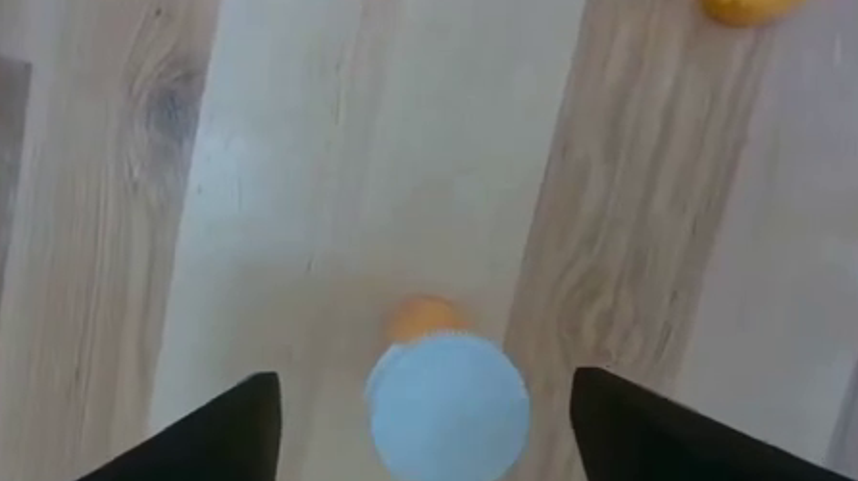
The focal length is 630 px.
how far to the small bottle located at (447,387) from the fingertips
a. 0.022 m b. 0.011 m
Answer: b
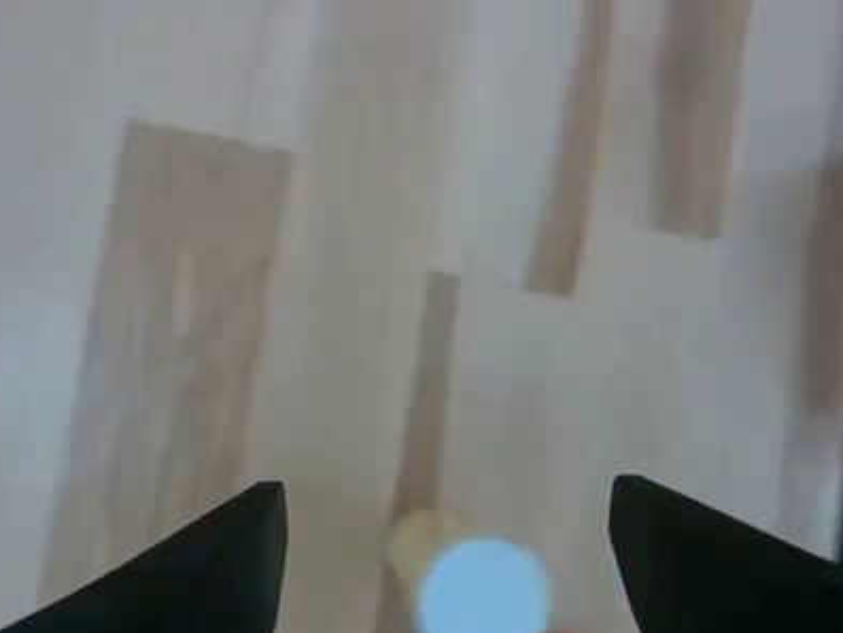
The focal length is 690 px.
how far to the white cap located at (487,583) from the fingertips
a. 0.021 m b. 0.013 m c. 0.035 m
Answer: c
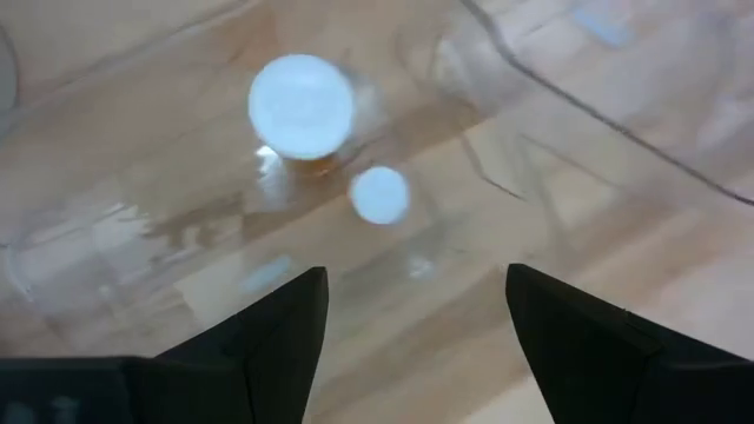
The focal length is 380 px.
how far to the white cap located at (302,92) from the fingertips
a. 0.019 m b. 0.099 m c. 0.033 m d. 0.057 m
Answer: b
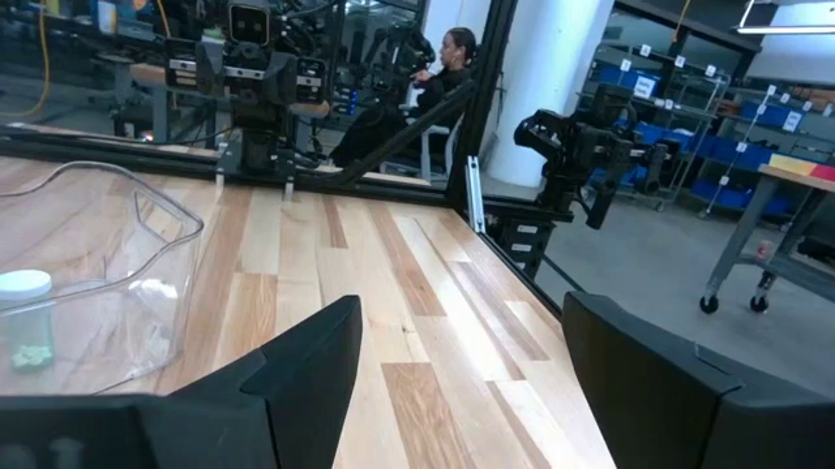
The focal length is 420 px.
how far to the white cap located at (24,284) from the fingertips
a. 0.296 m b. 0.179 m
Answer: a
